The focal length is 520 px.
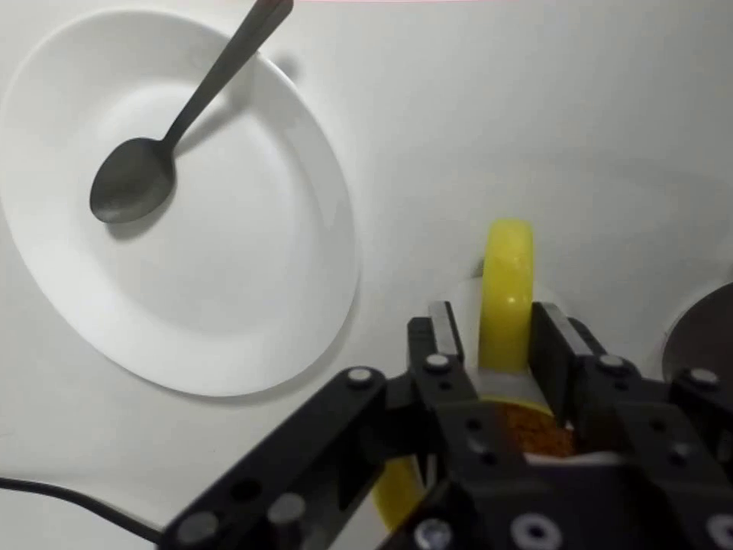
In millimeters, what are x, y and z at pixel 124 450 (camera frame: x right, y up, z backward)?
(-157, -114, -348)

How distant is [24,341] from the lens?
1.097 feet

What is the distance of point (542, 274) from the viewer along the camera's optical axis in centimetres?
23.1

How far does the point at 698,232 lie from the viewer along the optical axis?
208 millimetres

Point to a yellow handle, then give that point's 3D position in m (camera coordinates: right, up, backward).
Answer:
[508,299], at (0.043, -0.007, -0.156)

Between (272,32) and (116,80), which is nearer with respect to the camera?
(272,32)

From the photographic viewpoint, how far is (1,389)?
1.175ft

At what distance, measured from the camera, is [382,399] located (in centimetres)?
11.5

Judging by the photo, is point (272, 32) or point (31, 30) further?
point (31, 30)

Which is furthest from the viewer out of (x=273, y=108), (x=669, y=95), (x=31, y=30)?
(x=31, y=30)

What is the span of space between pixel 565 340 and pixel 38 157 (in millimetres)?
258

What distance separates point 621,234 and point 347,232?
11.7 centimetres

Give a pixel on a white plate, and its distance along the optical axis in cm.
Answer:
[237,290], 27.3 cm

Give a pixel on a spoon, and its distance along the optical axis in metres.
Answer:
(134,179), 0.248 metres

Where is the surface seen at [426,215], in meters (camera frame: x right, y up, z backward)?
(0.027, 0.027, -0.235)

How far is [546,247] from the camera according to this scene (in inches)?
8.91

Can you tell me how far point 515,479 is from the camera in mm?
79

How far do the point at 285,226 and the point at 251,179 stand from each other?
27 millimetres

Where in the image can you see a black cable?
(46, 489)

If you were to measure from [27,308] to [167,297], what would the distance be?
103 millimetres

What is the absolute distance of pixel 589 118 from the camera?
0.665ft
